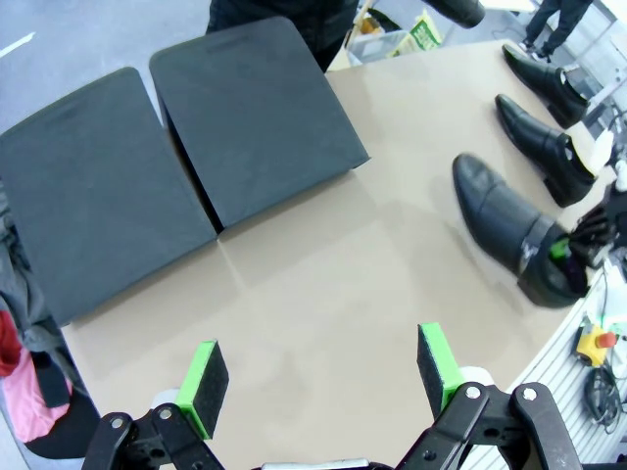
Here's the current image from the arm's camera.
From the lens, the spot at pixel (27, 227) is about 12 inches away.
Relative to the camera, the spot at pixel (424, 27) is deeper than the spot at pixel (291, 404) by 49 inches.
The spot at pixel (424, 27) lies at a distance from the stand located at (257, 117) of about 68 inches.
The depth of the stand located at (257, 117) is 17 inches.
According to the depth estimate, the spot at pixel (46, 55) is 55 inches from the camera.
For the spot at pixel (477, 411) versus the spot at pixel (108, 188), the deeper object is the spot at pixel (108, 188).
